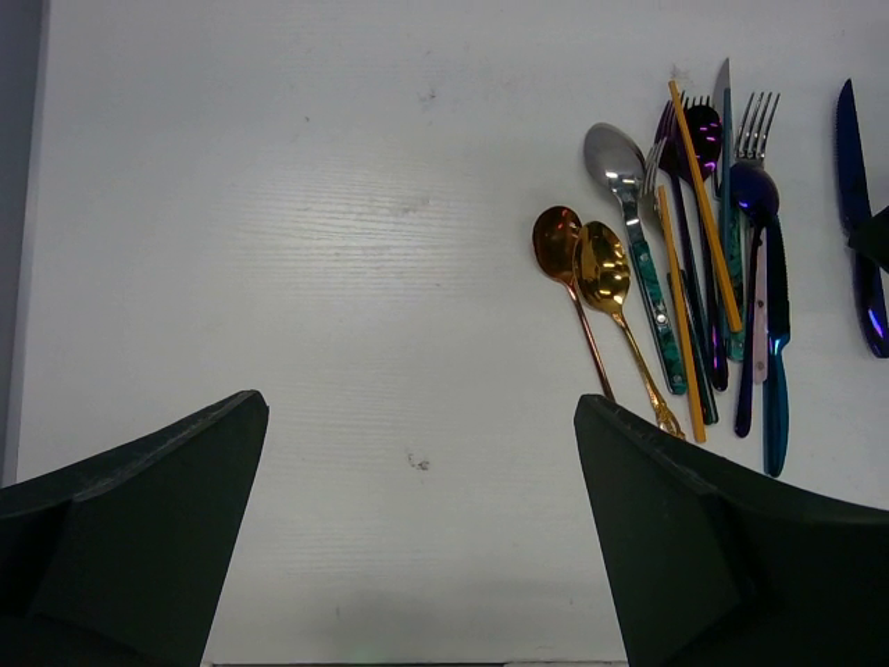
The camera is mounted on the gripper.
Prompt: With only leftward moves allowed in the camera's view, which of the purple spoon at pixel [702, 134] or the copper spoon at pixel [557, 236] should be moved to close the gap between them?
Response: the purple spoon

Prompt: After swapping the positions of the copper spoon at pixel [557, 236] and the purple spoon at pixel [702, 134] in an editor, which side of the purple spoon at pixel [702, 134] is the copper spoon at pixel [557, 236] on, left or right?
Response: right

